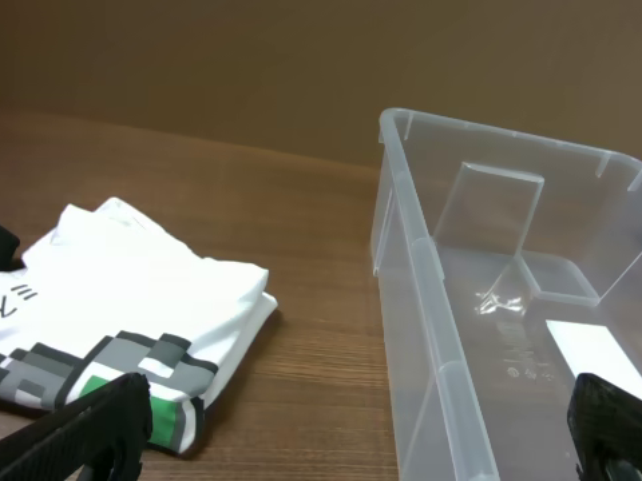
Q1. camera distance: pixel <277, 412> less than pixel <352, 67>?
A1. Yes

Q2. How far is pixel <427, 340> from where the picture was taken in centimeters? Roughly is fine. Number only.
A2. 17

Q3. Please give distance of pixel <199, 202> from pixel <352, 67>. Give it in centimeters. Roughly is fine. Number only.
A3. 25

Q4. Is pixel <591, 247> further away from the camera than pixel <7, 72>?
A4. No

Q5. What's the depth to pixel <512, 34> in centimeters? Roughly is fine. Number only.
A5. 50

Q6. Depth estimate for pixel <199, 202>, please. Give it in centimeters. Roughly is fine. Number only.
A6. 47

